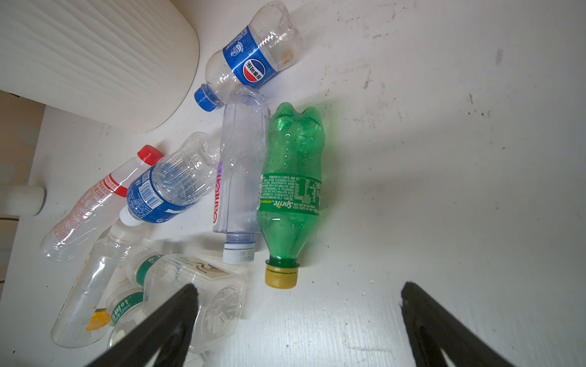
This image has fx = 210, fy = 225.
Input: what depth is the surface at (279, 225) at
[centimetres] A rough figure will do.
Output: roughly 18 cm
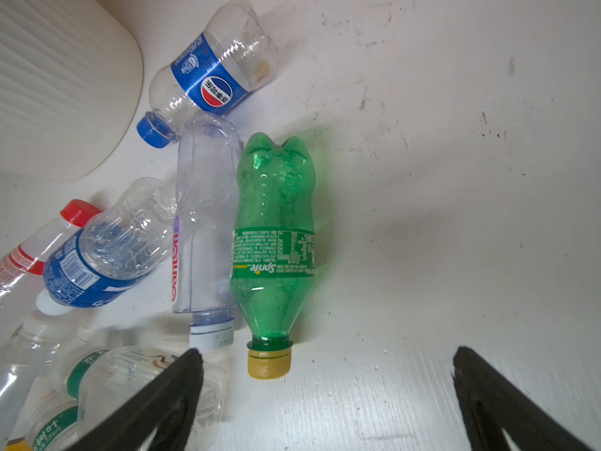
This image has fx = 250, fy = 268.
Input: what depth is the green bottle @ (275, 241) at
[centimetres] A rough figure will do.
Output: roughly 17 cm
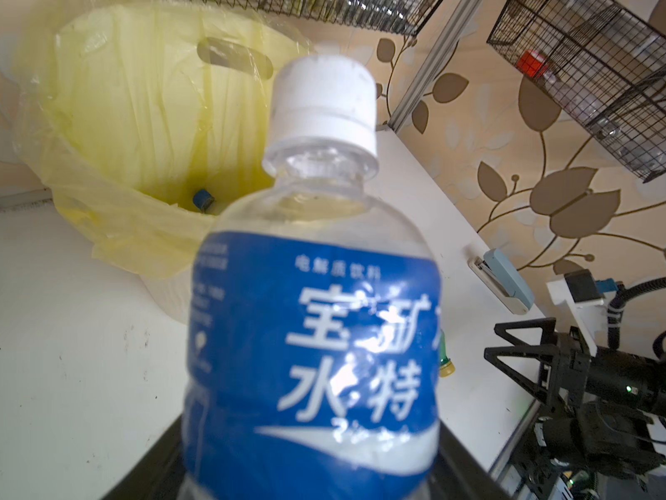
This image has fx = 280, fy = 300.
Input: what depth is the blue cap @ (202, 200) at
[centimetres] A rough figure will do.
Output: roughly 46 cm
